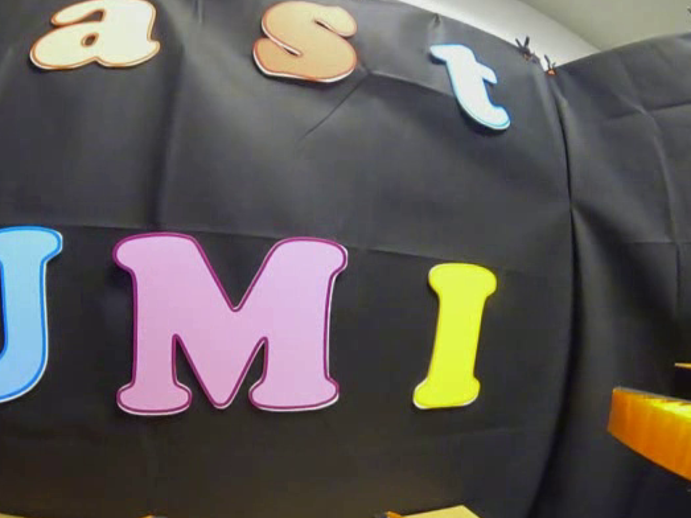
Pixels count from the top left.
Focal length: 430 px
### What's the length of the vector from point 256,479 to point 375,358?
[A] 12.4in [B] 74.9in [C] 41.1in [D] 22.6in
A

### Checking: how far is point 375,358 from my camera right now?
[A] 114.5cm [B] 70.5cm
B

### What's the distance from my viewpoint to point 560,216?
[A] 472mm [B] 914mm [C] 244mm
B

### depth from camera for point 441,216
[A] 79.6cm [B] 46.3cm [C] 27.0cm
A

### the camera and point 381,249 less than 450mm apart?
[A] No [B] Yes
A

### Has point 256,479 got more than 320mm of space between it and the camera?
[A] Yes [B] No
A

